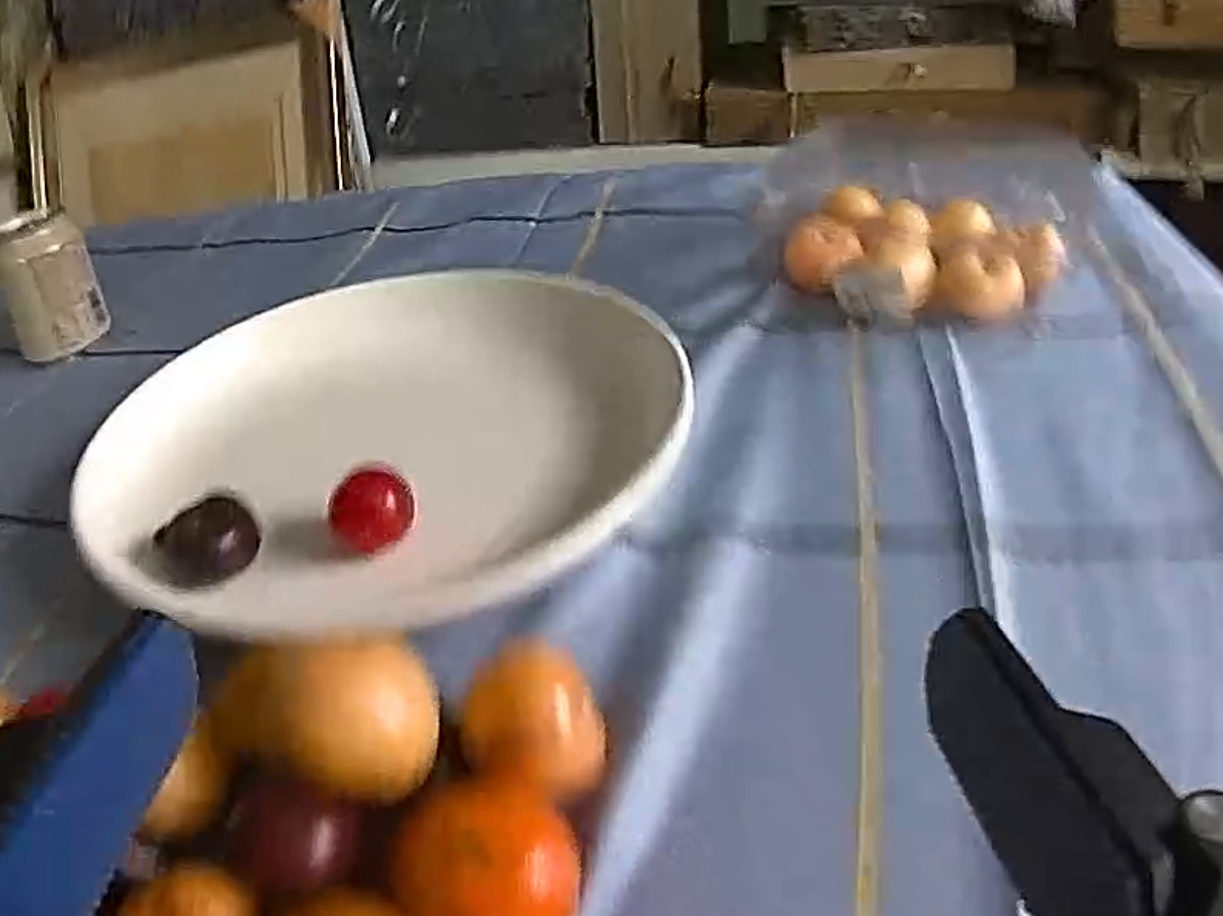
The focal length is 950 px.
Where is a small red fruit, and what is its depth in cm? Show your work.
Location: (369, 509)
Edge pixels: (338, 543), (404, 478)
Span in the image = √((404 - 338)² + (543 - 478)²) = 93 px
Actual span ≈ 3.4 cm
Distance = focal length · actual span / span in the image = 950 · 3.4 / 93 = 34.7 cm
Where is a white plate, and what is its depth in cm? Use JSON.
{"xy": [481, 367], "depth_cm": 45.1}
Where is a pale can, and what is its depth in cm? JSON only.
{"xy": [50, 282], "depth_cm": 52.6}
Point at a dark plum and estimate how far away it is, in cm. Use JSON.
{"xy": [207, 540], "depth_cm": 32.1}
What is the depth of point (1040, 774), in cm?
7.7
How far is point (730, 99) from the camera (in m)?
1.362
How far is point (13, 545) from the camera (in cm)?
38.1
